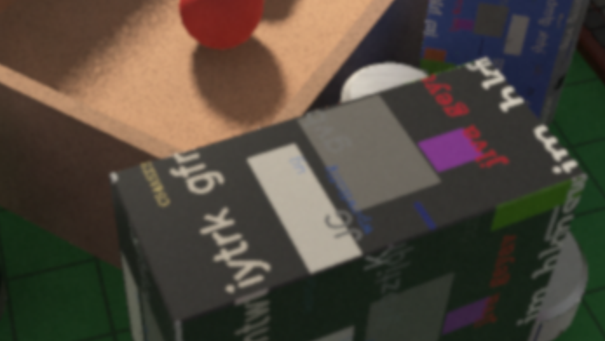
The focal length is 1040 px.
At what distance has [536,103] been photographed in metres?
0.57

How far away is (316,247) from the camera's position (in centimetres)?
34.1

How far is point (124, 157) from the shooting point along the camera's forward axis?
0.53 m

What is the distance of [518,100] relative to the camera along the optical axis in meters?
0.39

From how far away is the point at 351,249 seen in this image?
342 millimetres

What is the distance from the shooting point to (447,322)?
40.2 cm

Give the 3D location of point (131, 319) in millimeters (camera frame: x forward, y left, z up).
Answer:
(420, 68, -59)

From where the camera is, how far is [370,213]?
35.2 cm

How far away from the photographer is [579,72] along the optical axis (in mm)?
741

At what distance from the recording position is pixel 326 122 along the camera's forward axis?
378 mm
